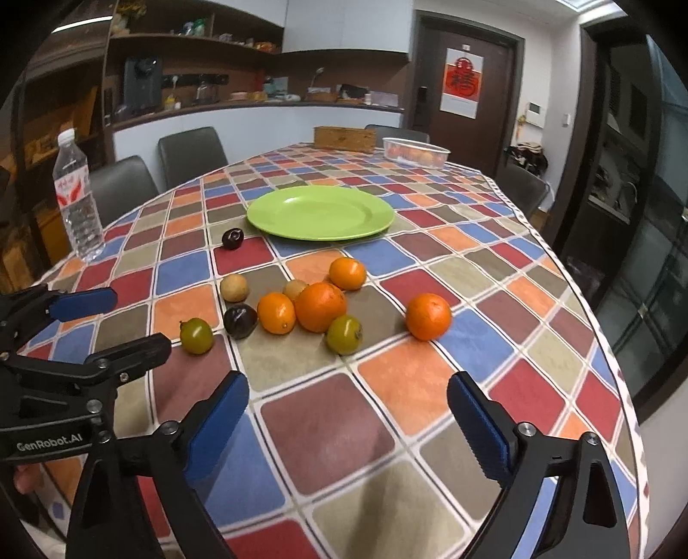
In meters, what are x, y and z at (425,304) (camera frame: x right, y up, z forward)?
(0.062, -0.007, 0.206)

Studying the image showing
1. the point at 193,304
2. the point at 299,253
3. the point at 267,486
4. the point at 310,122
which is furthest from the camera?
the point at 310,122

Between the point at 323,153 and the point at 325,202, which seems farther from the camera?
the point at 323,153

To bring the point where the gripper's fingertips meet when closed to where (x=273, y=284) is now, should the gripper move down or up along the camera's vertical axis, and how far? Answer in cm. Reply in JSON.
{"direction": "up", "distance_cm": 4.9}

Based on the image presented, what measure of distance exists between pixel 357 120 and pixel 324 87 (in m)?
0.546

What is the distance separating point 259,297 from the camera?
0.243 metres

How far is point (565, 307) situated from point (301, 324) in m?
0.343

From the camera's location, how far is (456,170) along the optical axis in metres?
0.918

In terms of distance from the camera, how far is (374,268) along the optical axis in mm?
295

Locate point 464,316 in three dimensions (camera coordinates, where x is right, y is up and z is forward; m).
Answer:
(0.115, -0.020, 0.246)

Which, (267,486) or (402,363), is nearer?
(267,486)

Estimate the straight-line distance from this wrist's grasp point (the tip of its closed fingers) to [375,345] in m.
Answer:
0.084

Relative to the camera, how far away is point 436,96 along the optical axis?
1.780 meters

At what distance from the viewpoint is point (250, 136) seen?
55.12 inches

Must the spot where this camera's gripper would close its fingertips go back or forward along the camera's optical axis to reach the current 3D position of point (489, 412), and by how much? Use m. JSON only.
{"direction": "back", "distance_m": 0.053}

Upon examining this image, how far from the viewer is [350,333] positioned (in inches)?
7.42

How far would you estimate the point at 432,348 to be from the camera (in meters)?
0.211

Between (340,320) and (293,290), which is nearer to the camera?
(340,320)

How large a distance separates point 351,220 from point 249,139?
1.505 m

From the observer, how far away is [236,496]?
0.358 ft

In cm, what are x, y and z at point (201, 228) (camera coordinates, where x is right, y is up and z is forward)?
(-22.5, 10.5, 35.3)

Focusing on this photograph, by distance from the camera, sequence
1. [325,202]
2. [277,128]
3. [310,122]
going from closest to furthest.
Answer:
[325,202]
[277,128]
[310,122]

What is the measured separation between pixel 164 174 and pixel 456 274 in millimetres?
1174

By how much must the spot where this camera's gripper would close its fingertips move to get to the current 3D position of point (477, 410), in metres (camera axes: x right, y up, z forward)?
(0.045, -0.004, -0.049)

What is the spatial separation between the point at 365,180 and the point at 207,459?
24.73 inches

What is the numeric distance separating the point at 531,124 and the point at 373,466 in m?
2.620

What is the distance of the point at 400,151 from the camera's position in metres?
0.856
